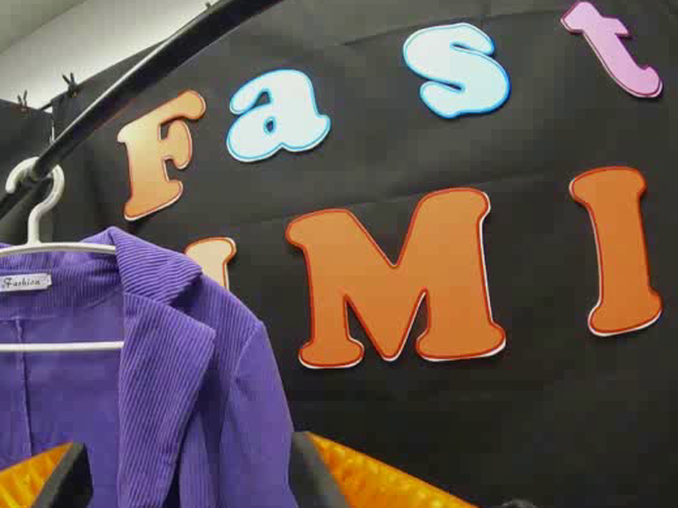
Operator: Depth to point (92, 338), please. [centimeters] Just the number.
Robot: 31.5
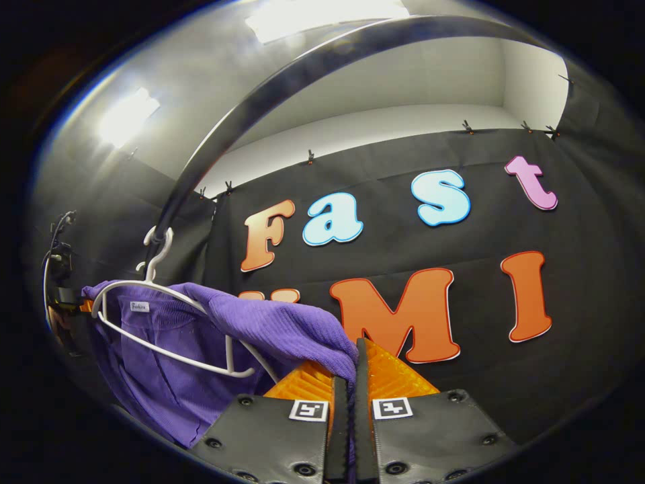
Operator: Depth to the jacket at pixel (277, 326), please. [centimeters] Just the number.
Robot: 11.2
